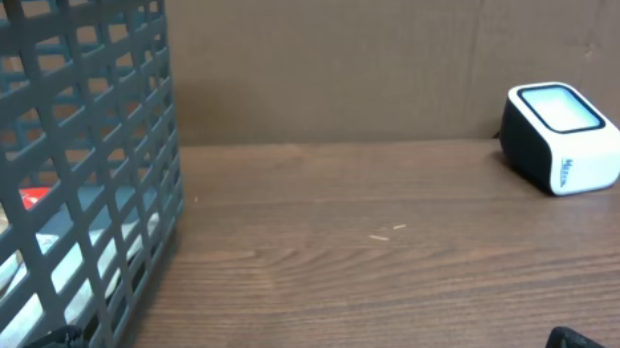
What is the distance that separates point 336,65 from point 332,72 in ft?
0.034

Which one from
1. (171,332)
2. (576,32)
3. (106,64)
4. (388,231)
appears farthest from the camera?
(576,32)

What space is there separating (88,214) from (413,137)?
19.54 inches

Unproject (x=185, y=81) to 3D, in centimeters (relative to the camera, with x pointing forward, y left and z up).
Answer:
(61.9, 17.7, 13.0)

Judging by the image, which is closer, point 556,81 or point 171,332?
point 171,332

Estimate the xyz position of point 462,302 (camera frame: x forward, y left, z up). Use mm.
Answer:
(330, -119, -100)

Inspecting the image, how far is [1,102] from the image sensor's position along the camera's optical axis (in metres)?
0.160

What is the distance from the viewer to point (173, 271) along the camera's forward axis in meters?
0.378

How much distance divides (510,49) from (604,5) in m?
0.115

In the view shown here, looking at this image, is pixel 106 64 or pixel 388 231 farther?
pixel 388 231

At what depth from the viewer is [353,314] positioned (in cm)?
32.4

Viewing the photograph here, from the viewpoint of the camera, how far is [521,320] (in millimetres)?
310

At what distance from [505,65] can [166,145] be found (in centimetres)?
45.4

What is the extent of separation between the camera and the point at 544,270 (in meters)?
0.357

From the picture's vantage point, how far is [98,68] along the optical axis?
0.230 meters

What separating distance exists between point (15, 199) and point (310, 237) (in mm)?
279

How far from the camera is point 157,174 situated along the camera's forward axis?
12.91 inches

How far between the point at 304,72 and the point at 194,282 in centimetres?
34.4

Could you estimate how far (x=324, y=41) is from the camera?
581mm

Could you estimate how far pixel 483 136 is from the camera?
62.4 centimetres

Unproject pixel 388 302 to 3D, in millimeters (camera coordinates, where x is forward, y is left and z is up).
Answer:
(334, -62, -101)

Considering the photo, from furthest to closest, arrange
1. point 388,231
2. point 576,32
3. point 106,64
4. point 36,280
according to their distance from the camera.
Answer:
1. point 576,32
2. point 388,231
3. point 106,64
4. point 36,280
